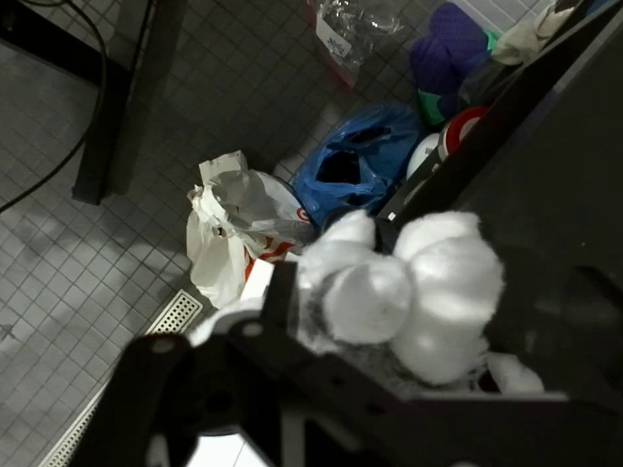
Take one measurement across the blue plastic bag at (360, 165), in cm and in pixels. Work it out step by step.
Real size ≈ 34.0 cm
Edge pixels: (310, 216), (414, 112)
Size in the image = sqrt((414 - 310)^2 + (216 - 112)^2) = 147 px
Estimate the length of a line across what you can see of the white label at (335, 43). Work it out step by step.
Real size ≈ 9.5 cm
Edge pixels: (316, 26), (347, 54)
Size in the image = sqrt((347 - 316)^2 + (54 - 26)^2) = 42 px
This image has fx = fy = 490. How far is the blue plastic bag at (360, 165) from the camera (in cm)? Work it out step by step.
Depth = focal length * real size / size in the image = 490 * 34.0 / 147 = 113.3 cm
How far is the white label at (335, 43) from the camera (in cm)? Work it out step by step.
Depth = focal length * real size / size in the image = 490 * 9.5 / 42 = 110.8 cm
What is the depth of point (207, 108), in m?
1.209
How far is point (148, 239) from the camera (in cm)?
122.5
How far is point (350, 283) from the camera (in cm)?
18.9
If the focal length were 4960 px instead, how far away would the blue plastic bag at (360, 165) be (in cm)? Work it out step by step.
Depth = focal length * real size / size in the image = 4960 * 34.0 / 147 = 1147.2 cm
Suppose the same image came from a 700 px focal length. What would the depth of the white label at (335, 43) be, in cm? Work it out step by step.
Depth = focal length * real size / size in the image = 700 * 9.5 / 42 = 158.3 cm
